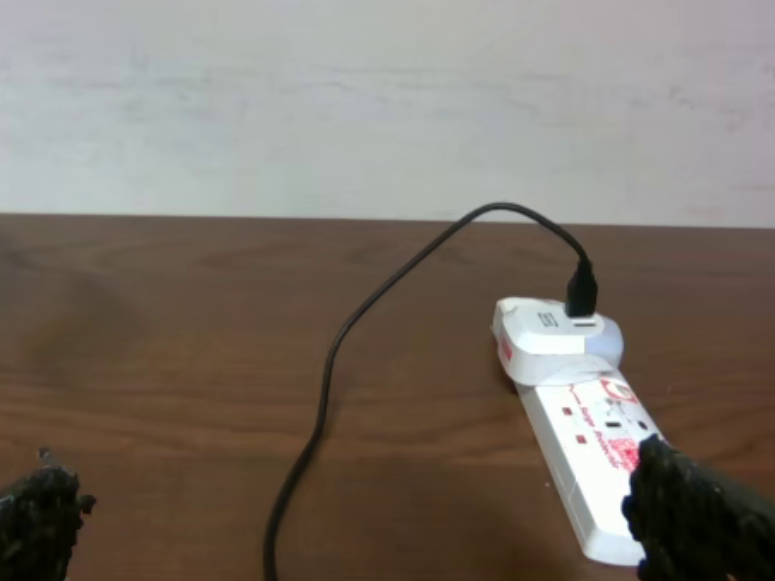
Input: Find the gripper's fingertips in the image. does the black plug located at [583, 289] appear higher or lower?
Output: higher
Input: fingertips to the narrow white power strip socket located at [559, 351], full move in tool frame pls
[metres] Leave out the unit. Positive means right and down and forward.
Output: 0.130, 0.088, 0.216
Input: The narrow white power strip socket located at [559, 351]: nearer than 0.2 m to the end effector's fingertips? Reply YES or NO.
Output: NO
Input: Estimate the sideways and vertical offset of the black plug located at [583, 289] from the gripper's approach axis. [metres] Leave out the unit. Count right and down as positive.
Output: 0.146, 0.057
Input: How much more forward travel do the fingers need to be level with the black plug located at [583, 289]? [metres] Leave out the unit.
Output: 0.236
